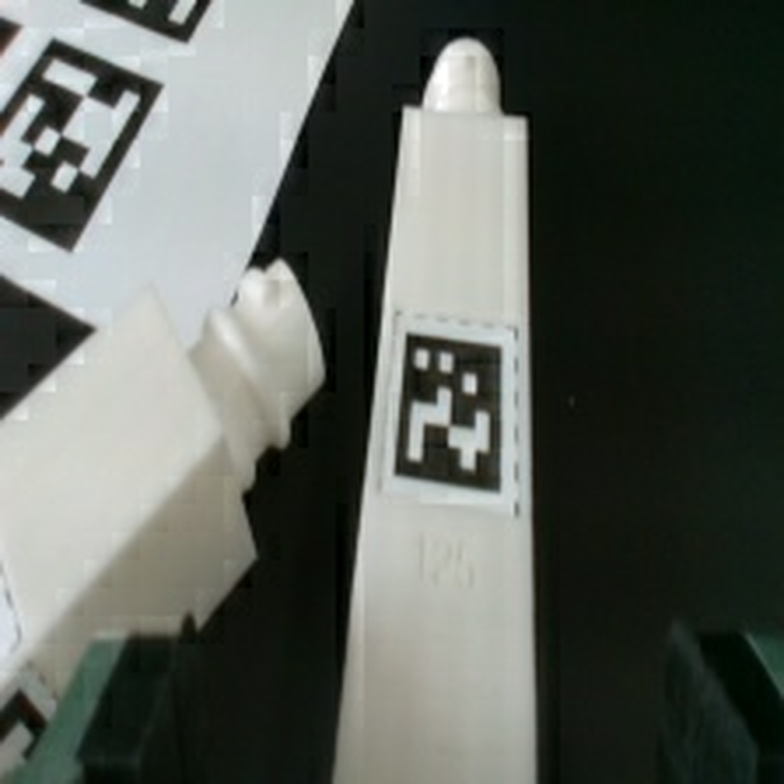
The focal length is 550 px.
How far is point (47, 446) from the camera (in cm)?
10.4
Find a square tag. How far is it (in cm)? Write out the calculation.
Location: (453, 390)
Opposite edges: (391, 409), (517, 418)
Apparent size = √((517 - 391)² + (418 - 409)²) = 126 px
Physical size ≈ 2.4 cm
Depth = focal length · physical size / apparent size = 550 · 2.4 / 126 = 10.5 cm
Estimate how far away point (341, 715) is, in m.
0.088
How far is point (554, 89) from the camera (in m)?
0.191
